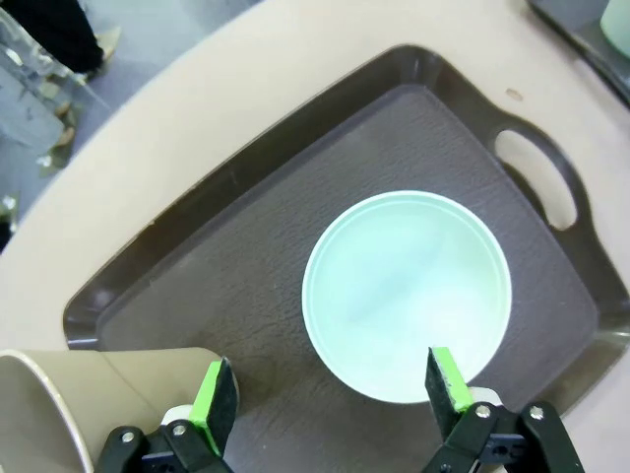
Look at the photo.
Give me the direct distance from the mint green bowl at 405,296 to the tan tumbler at 88,403.

About 0.187 m

How far is the mint green bowl at 405,296 from me, looking through this camera?

About 0.223 m

What is the direct line distance between the spot at 406,422 and the spot at 276,78?

About 0.290 m

